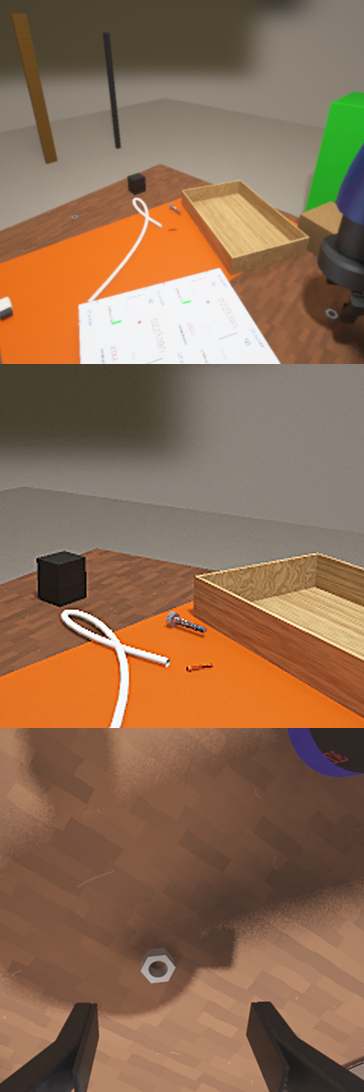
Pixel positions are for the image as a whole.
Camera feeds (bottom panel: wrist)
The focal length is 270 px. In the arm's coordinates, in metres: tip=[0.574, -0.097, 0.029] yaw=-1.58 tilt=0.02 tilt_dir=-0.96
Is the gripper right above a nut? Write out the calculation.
Nut: at (160, 972)
Where the gripper would land: (166, 960)
Offset right in the picture ~ -0.004 m
Offset up in the picture ~ -0.005 m
Picture right, in the arm's axes = (cos(yaw), sin(yaw)) = (cos(-1.58), sin(-1.58)) = (-0.009, -1.000)
Picture up, in the arm's axes = (-sin(yaw), cos(yaw)) = (1.000, -0.009)
Move = offset right * picture right + offset up * picture up = -0.004 * (-0.009, -1.000) + (-0.005) * (1.000, -0.009) = (-0.005, 0.004) m
Goal = tip + move = (0.574, -0.097) + (-0.005, 0.004) = (0.569, -0.093) m
Length of the move = sqrt((-0.005)**2 + 0.004**2) = 0.006 m
Lined up (within 0.02 m)? 0.006 < 0.02, so yes
